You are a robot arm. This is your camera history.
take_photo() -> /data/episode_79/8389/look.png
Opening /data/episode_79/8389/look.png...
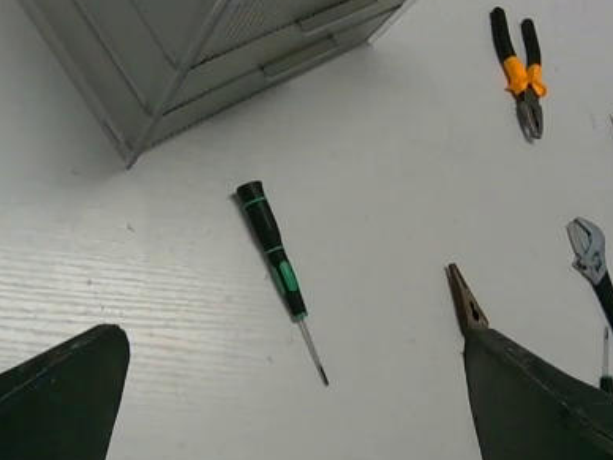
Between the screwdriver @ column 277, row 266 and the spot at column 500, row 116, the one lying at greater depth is the spot at column 500, row 116.
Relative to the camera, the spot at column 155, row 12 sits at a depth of 30.1 cm.
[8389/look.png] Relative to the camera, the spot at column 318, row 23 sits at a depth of 38.2 cm.
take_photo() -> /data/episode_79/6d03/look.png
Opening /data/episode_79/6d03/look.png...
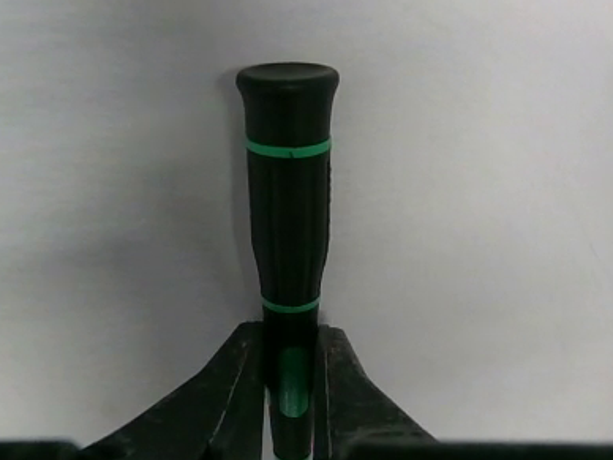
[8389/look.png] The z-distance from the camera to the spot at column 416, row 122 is 53.8 cm.
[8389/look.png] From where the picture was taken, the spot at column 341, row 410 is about 41.7 cm away.
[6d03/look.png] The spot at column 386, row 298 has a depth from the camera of 15.6 cm.
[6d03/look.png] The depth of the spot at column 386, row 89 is 13.3 cm.
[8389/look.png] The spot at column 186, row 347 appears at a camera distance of 38.0 cm.
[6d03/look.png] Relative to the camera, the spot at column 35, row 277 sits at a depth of 13.6 cm.
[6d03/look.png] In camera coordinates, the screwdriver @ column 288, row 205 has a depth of 12.1 cm.
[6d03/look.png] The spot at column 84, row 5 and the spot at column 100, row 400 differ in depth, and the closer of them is the spot at column 84, row 5.
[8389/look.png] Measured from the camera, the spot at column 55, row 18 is 37.6 cm away.
